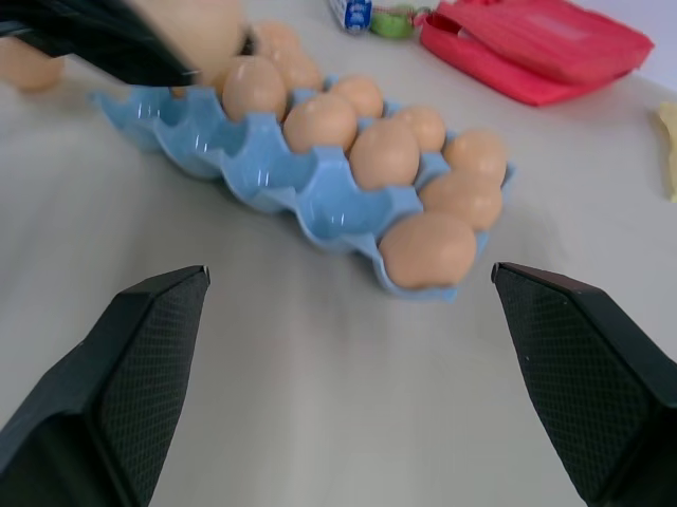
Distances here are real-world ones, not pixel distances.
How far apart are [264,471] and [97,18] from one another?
0.175m

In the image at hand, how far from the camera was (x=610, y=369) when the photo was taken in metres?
0.062

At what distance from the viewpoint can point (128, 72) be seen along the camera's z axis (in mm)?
182

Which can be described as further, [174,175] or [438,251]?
[174,175]

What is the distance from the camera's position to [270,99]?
227 millimetres

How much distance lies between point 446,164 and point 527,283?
15.4cm

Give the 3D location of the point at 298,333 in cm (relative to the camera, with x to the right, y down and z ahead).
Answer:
(-1.5, 3.6, 18.6)

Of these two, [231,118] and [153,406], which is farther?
[231,118]

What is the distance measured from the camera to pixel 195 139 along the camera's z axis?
0.221 meters

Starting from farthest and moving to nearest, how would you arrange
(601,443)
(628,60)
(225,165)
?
(628,60) > (225,165) > (601,443)

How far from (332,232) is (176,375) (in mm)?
131

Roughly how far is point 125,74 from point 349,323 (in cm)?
14.9

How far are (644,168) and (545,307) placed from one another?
14.16 inches

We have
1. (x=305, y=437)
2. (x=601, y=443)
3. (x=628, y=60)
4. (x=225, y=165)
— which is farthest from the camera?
(x=628, y=60)

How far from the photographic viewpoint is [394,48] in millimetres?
452

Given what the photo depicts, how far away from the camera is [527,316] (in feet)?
0.288

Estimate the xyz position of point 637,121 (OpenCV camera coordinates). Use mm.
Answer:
(306, -131, 421)

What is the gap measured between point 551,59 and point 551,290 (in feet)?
1.231

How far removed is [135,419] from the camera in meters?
0.064

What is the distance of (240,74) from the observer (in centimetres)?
22.1

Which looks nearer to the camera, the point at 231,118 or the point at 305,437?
the point at 305,437

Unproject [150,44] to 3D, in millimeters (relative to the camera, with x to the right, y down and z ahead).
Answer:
(-72, -82, 166)

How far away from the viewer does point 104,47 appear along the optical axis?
17.0cm
